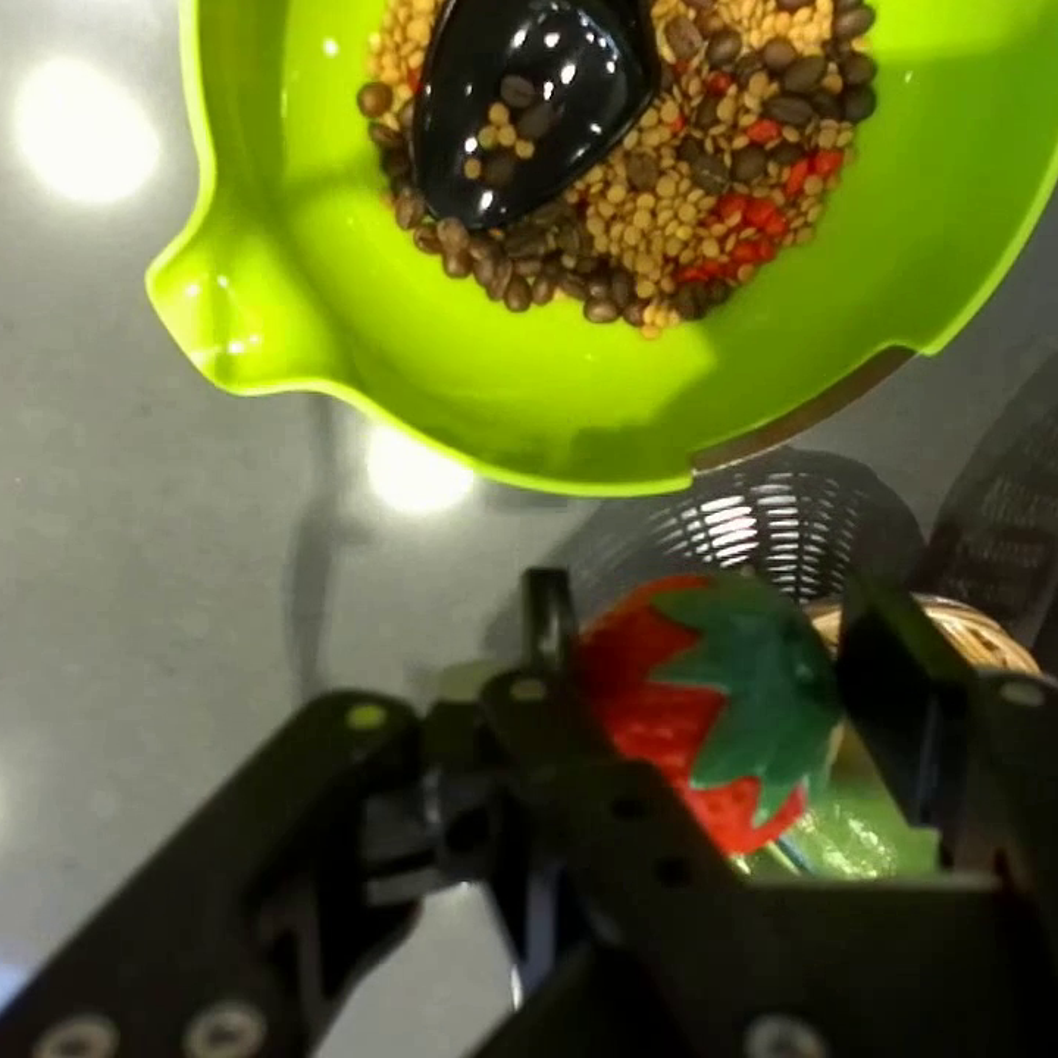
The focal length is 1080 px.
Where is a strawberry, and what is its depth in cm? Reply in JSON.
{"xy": [706, 670], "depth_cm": 15.2}
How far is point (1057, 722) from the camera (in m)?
0.12
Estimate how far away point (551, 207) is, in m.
0.30
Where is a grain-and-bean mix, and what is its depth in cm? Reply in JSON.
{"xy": [679, 215], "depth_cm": 29.7}
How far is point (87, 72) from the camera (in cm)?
28.2
